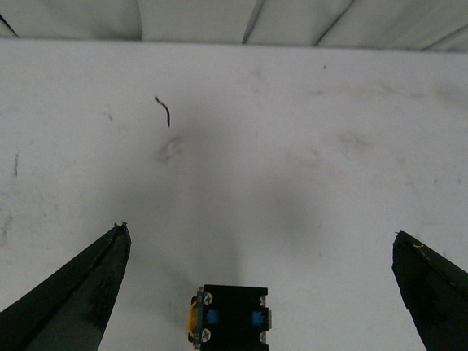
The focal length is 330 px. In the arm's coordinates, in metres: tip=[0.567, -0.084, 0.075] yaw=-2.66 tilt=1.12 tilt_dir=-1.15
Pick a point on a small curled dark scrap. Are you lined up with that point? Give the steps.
Small curled dark scrap: at (159, 102)
Where the gripper would land if it went straight down: (223, 284)
Error right in the image ~ -0.055 m
Error up in the image ~ 0.175 m
Image right, in the arm's axes = (cos(yaw), sin(yaw)) = (cos(-2.66), sin(-2.66)) = (-0.886, -0.463)
Image up, in the arm's axes = (-sin(yaw), cos(yaw)) = (0.463, -0.886)
Move = error right * image right + error up * image up = -0.055 * (-0.886, -0.463) + 0.175 * (0.463, -0.886) = (0.130, -0.130) m
New position = tip + move = (0.567, -0.084) + (0.130, -0.130) = (0.697, -0.214) m
Distance to move = sqrt(0.130**2 + (-0.130)**2) = 0.184 m
Lined up (within 0.02 m)? 0.184 >= 0.02, so no
